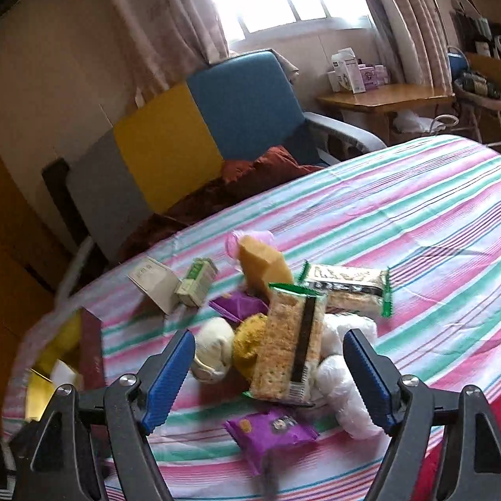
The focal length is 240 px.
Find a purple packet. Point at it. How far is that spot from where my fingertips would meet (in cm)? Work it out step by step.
Where the fingertips would meet: pixel (270, 331), depth ~ 12.9 cm
Purple packet: pixel (235, 305), depth ~ 25.8 cm
Forward = object depth - fingertip depth = 25.8 - 12.9 = 12.9 cm
Right of the fingertips ~ -3.7 cm
Down from the fingertips ~ 0.8 cm
Straight-line distance = sqrt(forward**2 + right**2 + down**2) = sqrt(12.9**2 + (-3.7)**2 + 0.8**2) = 13.4 cm
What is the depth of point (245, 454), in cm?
15.7
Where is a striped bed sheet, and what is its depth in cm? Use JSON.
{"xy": [474, 240], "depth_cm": 23.2}
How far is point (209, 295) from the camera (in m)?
0.34
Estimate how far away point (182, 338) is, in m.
0.10
